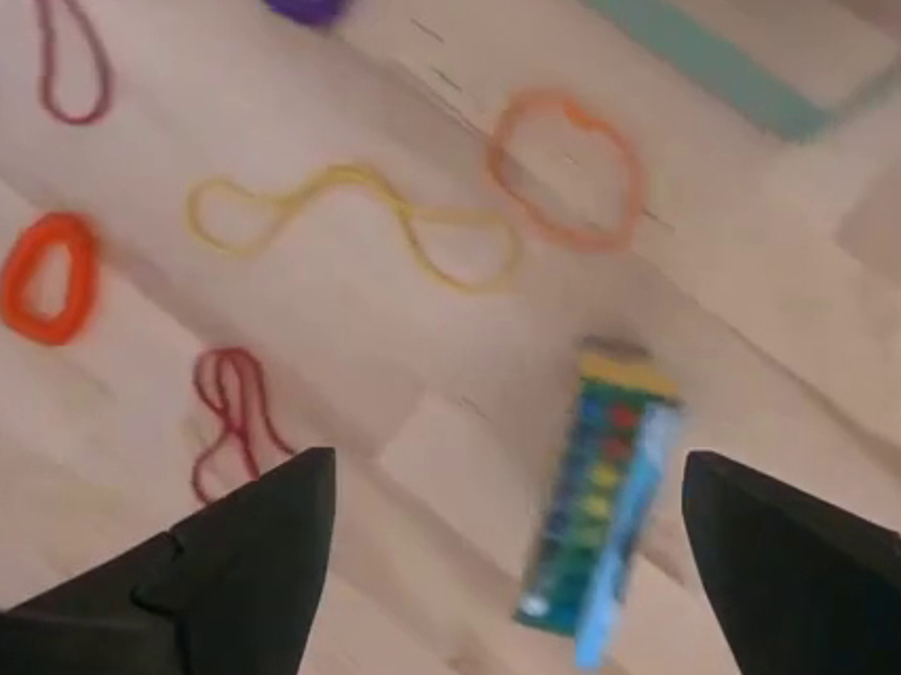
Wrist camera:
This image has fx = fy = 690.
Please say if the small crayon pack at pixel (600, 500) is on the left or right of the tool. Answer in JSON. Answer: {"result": "right"}
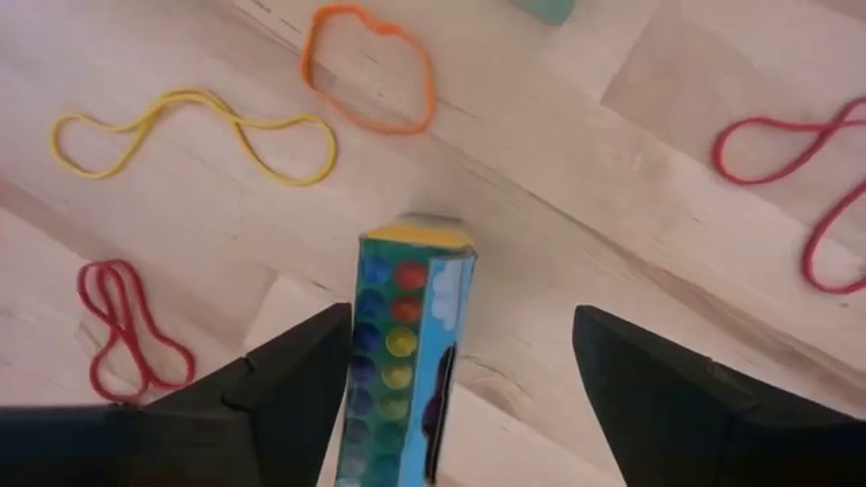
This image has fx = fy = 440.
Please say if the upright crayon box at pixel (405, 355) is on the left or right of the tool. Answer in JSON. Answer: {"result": "left"}
